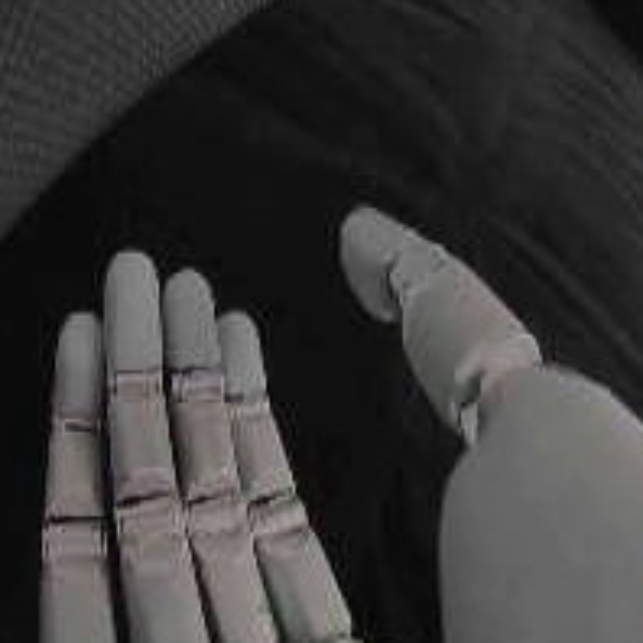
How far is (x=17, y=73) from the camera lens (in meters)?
0.194

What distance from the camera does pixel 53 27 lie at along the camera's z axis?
0.663 ft

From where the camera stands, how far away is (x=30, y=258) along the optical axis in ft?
0.837

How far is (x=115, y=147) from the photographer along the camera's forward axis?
320 millimetres

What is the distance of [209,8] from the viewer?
0.340 metres

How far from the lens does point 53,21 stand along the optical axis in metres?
0.199

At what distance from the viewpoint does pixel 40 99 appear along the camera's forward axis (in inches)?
8.68

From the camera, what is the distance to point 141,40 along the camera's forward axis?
0.933ft

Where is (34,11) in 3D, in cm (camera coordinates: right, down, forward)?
(-14.6, -13.0, 18.3)

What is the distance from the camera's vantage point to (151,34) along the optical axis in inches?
11.45
